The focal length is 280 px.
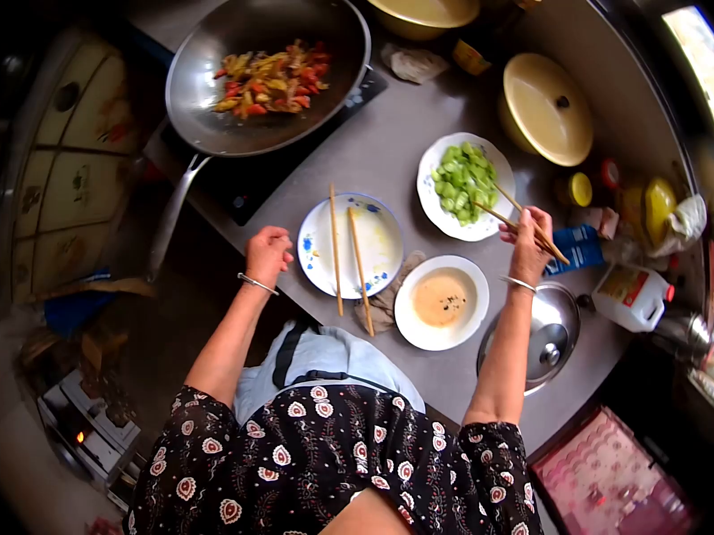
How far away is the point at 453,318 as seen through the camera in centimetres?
55.1

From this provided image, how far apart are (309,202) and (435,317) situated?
33.9 centimetres

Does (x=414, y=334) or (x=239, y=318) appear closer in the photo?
(x=239, y=318)

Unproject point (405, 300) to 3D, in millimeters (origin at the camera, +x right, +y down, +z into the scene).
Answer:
(90, 61, 510)

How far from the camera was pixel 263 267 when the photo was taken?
15.04 inches

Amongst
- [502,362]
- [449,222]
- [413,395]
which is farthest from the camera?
[449,222]

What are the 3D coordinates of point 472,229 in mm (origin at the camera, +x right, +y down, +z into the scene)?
(217, -72, 486)

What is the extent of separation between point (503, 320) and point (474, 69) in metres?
0.46

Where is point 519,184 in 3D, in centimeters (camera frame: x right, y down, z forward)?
(38.4, -19.6, 54.9)

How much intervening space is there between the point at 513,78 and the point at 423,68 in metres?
0.17

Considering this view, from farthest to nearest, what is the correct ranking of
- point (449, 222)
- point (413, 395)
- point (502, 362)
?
point (449, 222)
point (413, 395)
point (502, 362)

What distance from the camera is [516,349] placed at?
1.056 feet

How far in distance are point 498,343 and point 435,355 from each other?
0.23 meters

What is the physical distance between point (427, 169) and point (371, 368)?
0.35m

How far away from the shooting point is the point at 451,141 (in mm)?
443

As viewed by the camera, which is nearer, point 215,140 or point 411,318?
point 215,140

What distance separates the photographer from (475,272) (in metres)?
0.51

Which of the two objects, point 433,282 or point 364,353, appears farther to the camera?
point 433,282

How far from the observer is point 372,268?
515 millimetres

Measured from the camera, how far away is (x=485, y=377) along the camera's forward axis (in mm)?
340

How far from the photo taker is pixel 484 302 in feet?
1.70

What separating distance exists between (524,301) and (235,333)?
15.58 inches

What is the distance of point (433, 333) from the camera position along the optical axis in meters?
0.52
